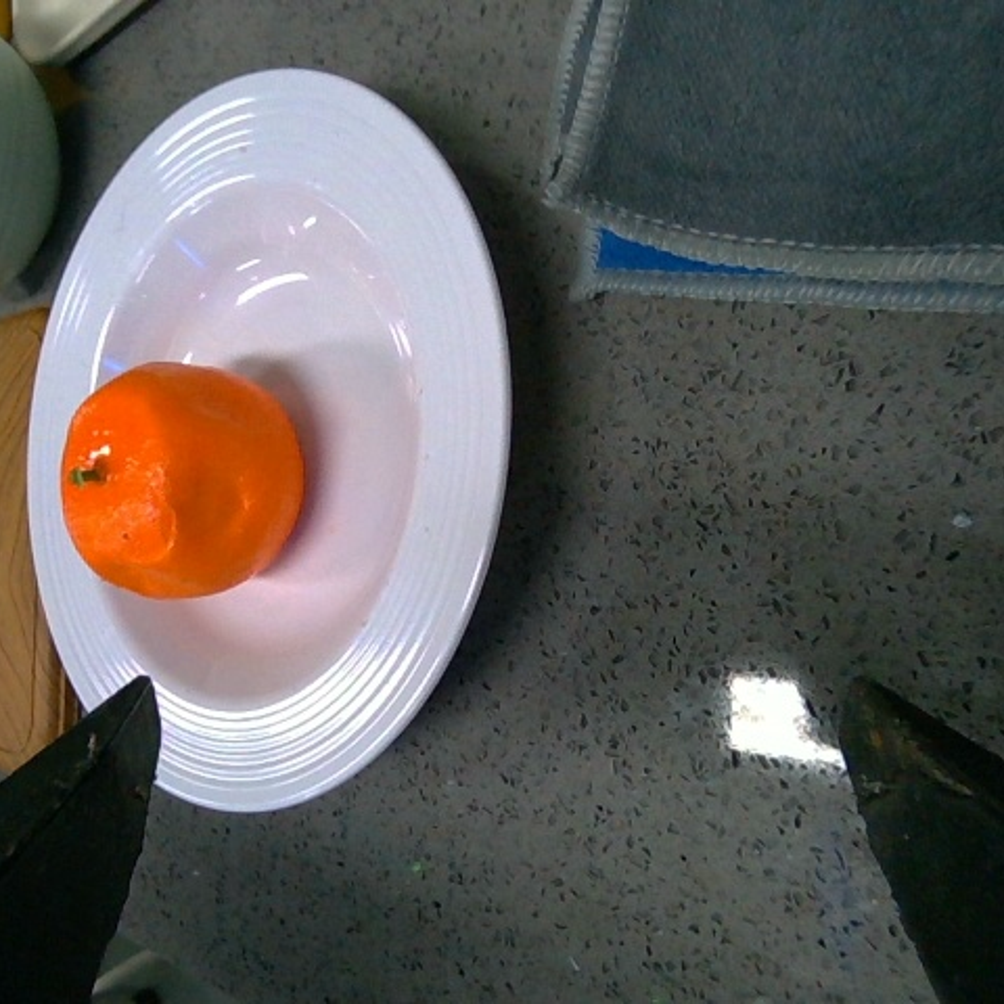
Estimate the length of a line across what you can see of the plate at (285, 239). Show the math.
Actual size: about 21.3 cm
Edges: (232, 808), (305, 71)
Size in the image = sqrt((305 - 232)^2 + (808 - 71)^2) = 741 px
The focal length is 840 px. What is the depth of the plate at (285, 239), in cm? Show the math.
Distance from the camera = focal length * actual size / size in the image = 840 * 21.3 / 741 = 24.1 cm
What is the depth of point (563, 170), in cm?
19.2
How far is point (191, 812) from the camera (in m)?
0.312
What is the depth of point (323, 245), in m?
0.257
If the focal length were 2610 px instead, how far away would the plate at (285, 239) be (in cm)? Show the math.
Distance from the camera = focal length * actual size / size in the image = 2610 * 21.3 / 741 = 75.0 cm
